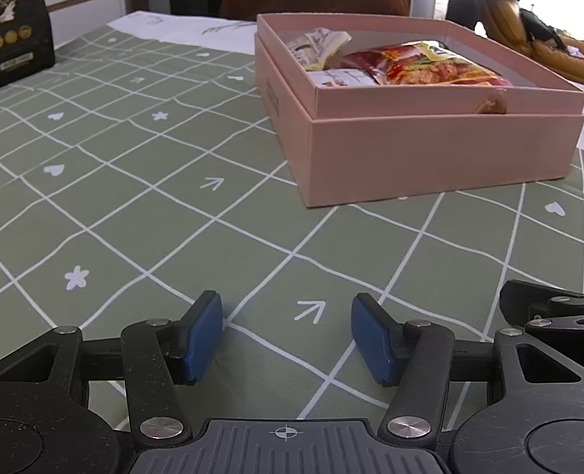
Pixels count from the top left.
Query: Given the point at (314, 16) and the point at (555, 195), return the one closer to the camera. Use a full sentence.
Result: The point at (314, 16) and the point at (555, 195) differ in depth, and the closer of them is the point at (555, 195).
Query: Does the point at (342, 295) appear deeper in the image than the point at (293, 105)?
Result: no
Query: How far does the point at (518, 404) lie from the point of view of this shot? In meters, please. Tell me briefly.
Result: The point at (518, 404) sits 0.064 m from the camera.
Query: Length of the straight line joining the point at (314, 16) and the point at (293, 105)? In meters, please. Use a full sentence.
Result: A straight line from the point at (314, 16) to the point at (293, 105) would be 0.167 m long.
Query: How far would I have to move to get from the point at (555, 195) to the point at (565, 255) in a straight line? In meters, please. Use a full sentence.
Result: The estimated distance from the point at (565, 255) to the point at (555, 195) is 0.062 m.
